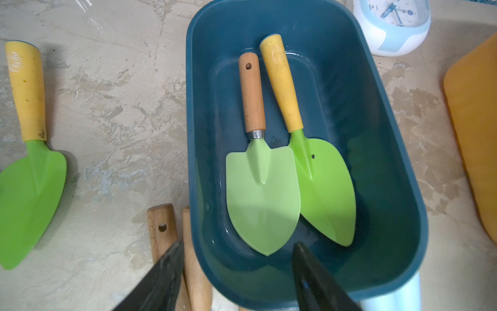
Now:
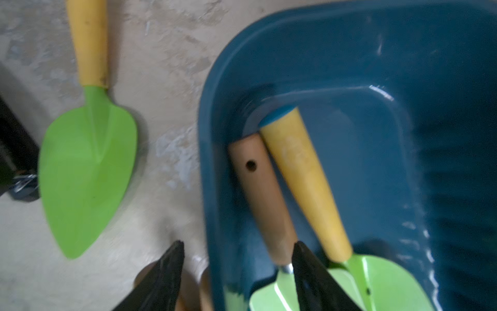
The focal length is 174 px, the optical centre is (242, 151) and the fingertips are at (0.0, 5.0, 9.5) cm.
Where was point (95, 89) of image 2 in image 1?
[35, 142]
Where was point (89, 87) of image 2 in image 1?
[30, 141]
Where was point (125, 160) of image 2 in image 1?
[57, 187]
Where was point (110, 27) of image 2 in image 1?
[48, 99]
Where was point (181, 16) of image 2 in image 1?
[100, 83]
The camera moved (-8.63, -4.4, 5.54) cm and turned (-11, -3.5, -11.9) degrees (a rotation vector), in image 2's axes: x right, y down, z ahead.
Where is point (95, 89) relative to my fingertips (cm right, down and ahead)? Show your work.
Same point in image 1: (35, 142)
Lens distortion: small
With the camera's turn undone = (35, 142) rotated by (11, 3.5, 11.9) degrees = (59, 68)
Parallax in x = 59 − 95 = -36 px
Pixels from centre = 59 − 242 = -183 px
Depth = (focal length × move right − pixels from centre × move ahead) / parallax = (174 × (-8.63) − (-183) × 5.54) / (-36) = (-1501.62 − (-1013.82)) / (-36) = -487.8 / (-36) = 13.6 cm
Right of the camera ≈ -11.5 cm
Down from the camera ≈ -4.5 cm
From the fingertips = (right, down, depth) − fingertips = (-11.5, -4.5, 13.6) − (0.0, 5.0, 9.5) = (-11.5, -9.5, 4.1) cm
Between the fingers? no
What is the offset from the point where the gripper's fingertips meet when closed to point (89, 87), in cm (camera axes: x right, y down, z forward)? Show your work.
Same point in image 1: (30, 141)
Lens distortion: small
With the camera's turn undone = (30, 141) rotated by (11, 3.5, 11.9) degrees = (54, 66)
Parallax in x = 54 − 89 = -35 px
Pixels from centre = 54 − 242 = -188 px
Depth = (focal length × move right − pixels from centre × move ahead) / parallax = (174 × (-8.63) − (-188) × 5.54) / (-35) = (-1501.62 − (-1041.52)) / (-35) = -460.1 / (-35) = 13.1 cm
Right of the camera ≈ -11.5 cm
Down from the camera ≈ -4.5 cm
From the fingertips = (right, down, depth) − fingertips = (-11.5, -4.5, 13.1) − (0.0, 5.0, 9.5) = (-11.5, -9.5, 3.6) cm
Between the fingers? no
